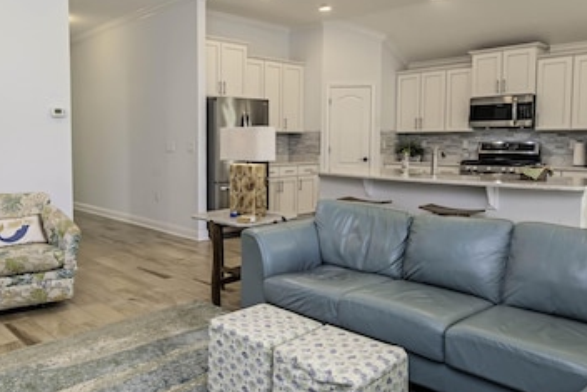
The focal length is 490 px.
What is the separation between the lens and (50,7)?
405cm

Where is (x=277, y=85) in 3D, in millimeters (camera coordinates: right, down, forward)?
(-267, -1605, 7122)

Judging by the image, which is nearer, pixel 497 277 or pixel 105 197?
pixel 497 277

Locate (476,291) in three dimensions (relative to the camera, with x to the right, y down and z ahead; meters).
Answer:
(0.93, 0.49, 2.83)

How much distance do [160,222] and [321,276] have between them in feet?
12.6

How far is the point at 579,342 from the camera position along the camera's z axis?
89.5 inches

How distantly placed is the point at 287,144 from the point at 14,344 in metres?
5.53

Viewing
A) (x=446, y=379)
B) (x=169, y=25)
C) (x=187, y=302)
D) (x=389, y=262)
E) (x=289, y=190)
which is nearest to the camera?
(x=446, y=379)

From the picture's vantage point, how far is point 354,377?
1902mm

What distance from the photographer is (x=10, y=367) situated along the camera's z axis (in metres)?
2.54

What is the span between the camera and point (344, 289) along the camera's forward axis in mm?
2824

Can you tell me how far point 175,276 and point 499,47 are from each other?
214 inches

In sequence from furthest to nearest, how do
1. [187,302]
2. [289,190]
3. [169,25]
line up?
[289,190] > [169,25] > [187,302]

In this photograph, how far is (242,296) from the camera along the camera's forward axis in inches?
129

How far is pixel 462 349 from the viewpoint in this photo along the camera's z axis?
92.5 inches

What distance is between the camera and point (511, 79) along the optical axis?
7.08m

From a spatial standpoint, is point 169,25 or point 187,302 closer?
point 187,302

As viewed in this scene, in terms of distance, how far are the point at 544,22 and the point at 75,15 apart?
610cm

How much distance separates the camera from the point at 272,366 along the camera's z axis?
213cm

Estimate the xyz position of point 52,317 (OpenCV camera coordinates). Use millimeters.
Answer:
(-1722, 874, 3287)

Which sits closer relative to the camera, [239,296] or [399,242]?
[399,242]

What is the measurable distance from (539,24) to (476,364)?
569cm

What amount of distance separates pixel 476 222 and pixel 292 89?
4865 mm
